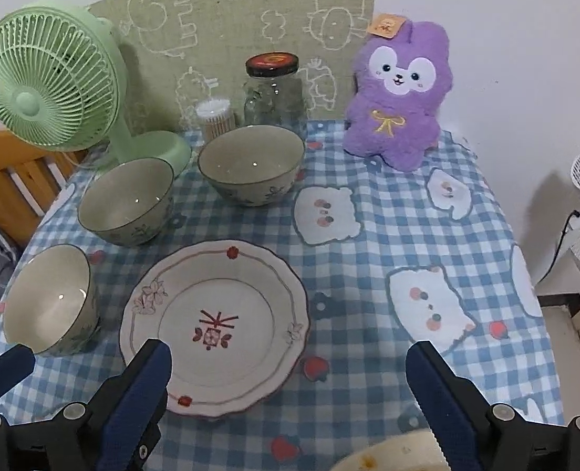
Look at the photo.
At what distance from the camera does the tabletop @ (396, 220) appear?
I'd say 38.5 centimeters.
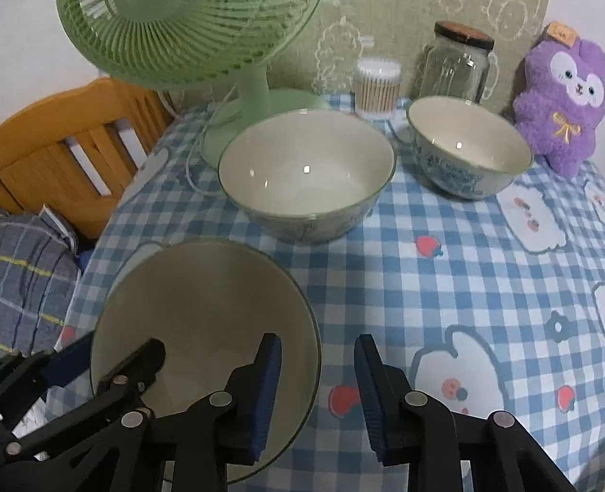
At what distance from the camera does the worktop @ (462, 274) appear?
I'd say 21.7 centimeters.
